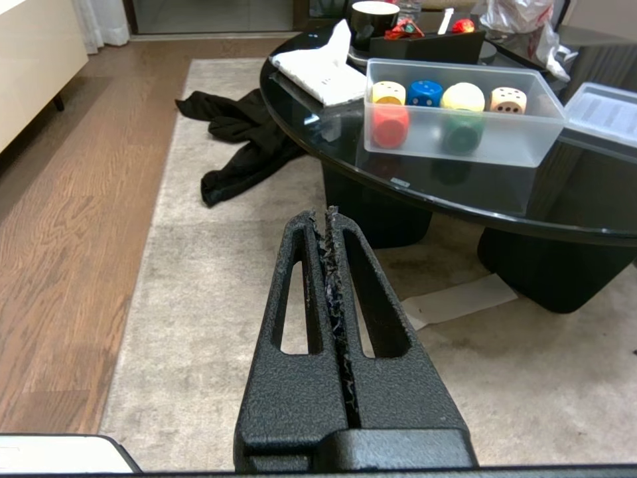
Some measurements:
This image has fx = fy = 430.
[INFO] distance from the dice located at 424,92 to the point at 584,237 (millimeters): 295
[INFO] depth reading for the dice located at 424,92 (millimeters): 665
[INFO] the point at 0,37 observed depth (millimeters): 1125
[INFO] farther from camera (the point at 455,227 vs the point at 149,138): point at 149,138
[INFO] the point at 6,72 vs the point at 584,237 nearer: point at 584,237
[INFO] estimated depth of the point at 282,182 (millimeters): 1275
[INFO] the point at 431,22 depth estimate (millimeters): 1123
